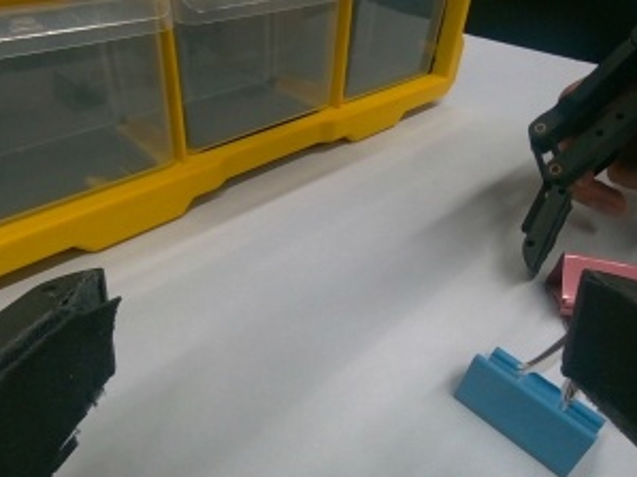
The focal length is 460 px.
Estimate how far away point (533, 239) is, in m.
0.210
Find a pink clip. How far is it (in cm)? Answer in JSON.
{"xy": [563, 290], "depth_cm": 20.2}
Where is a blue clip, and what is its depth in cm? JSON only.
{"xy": [510, 397], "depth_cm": 15.4}
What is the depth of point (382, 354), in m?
0.186
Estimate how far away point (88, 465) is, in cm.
14.6
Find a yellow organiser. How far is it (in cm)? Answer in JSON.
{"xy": [50, 118], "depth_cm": 18.8}
